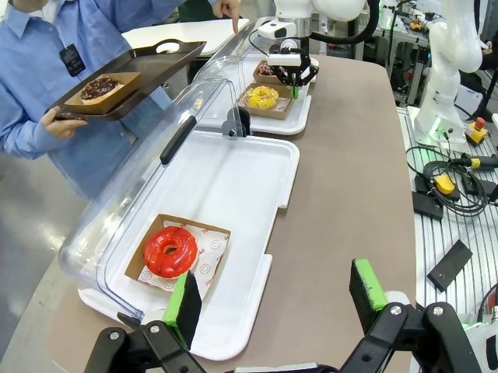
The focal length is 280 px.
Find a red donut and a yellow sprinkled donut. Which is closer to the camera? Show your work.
Red donut: at (172, 252), depth: about 43.8 cm
Yellow sprinkled donut: at (263, 97), depth: about 72.4 cm
Depths: 43.8 < 72.4
Closer to the camera: red donut
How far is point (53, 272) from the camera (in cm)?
137.7
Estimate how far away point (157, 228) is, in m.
0.483
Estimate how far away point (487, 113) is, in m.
1.647
